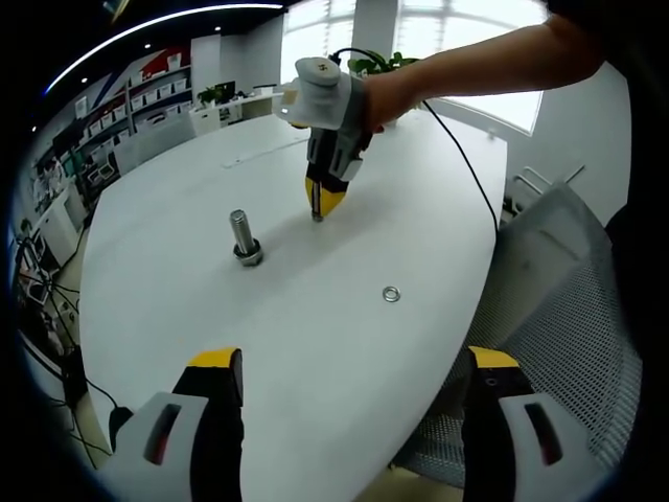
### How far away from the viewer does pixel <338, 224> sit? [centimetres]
31.3cm.

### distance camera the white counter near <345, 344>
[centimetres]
19.0cm.

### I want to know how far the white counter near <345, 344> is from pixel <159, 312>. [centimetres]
22.0cm.

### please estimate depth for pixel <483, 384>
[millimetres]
70mm.

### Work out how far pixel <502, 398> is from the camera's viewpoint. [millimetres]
56mm.

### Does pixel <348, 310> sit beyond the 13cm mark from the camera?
Yep.

